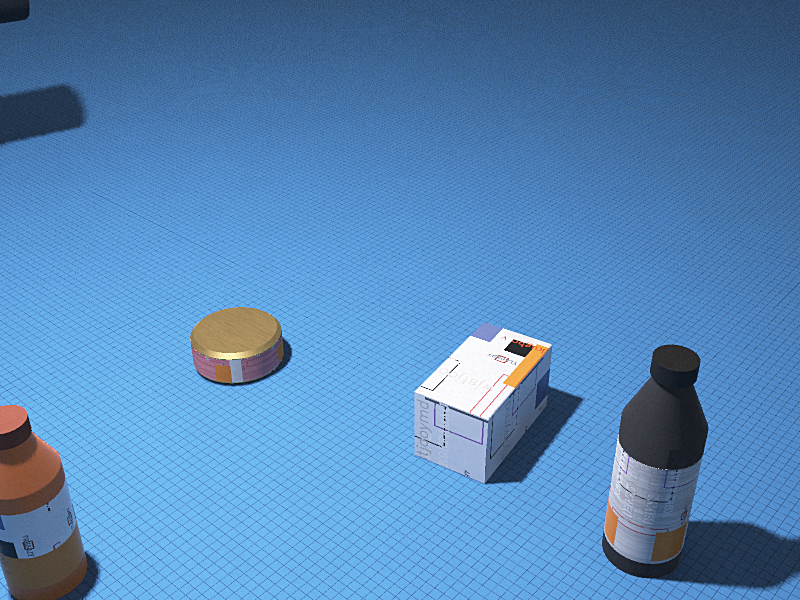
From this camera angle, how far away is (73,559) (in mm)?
665

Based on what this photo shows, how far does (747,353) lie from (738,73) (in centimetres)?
83.9

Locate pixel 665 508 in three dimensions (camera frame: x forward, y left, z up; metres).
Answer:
(0.643, -0.180, -0.141)

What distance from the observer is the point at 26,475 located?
613mm

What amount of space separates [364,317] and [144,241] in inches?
12.13

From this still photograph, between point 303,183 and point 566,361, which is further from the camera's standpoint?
point 303,183

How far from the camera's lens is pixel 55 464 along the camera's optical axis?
2.074 feet

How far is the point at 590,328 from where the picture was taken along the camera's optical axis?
37.38 inches

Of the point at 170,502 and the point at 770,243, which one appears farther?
the point at 770,243

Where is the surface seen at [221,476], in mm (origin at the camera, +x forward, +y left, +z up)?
(771, 145, -143)

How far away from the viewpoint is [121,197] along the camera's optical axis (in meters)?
1.205

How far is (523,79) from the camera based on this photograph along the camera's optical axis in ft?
5.159

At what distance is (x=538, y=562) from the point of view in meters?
0.692

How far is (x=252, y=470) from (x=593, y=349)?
0.351 m

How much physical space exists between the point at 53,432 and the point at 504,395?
1.276 feet

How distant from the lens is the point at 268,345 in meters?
0.870
